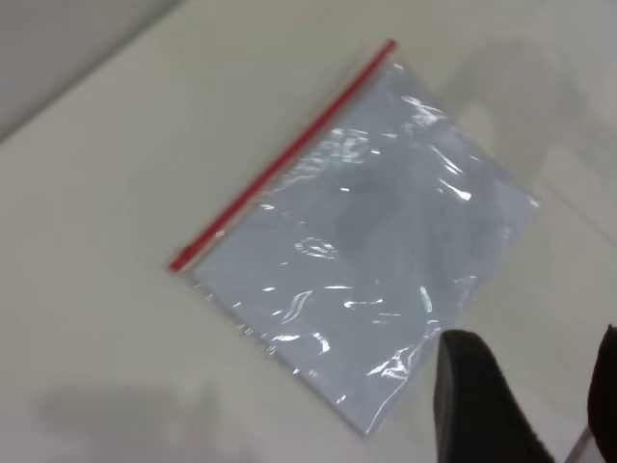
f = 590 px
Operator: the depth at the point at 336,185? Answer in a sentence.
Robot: The point at 336,185 sits about 51.8 cm away.
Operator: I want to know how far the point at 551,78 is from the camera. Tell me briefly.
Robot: Around 59.9 cm.
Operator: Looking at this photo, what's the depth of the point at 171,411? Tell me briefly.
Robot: Roughly 45.9 cm from the viewpoint.
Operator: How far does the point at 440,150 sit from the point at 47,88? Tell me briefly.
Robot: About 34.0 cm.
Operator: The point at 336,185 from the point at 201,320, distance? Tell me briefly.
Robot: Estimated: 16.4 cm.
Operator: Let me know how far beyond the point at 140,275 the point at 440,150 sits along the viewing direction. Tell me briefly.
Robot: 7.6 cm farther.
